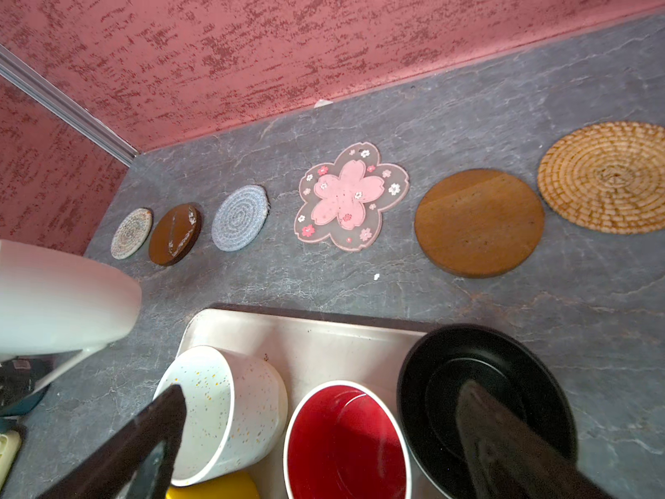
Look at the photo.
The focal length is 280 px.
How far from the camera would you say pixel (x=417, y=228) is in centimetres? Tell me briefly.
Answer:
Somewhere near 29.9 cm.
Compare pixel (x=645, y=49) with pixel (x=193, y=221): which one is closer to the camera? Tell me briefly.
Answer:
Should be pixel (x=645, y=49).
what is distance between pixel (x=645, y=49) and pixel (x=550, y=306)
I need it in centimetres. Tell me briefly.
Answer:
Straight line: 27.4 cm.
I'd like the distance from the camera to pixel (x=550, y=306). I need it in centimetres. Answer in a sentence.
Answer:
The camera is 24.0 cm from pixel (x=550, y=306).
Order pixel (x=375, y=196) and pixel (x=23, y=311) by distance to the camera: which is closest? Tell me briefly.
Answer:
Pixel (x=23, y=311), it seems.
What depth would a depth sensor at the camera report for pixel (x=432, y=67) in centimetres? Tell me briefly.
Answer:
Depth: 42.1 cm.
